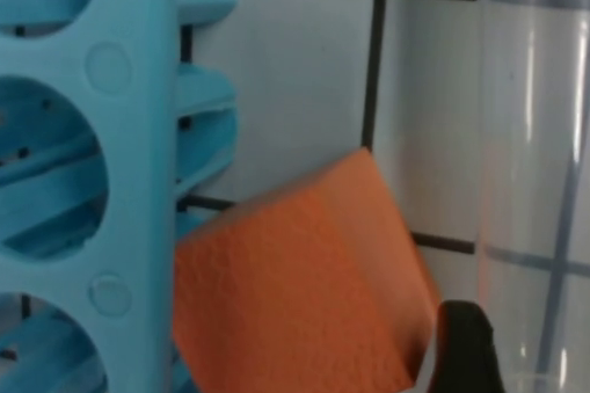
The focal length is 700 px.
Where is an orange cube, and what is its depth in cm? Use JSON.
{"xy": [301, 310], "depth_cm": 10.7}
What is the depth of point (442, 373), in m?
0.087
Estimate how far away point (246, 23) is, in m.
0.135
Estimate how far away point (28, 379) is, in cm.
11.8
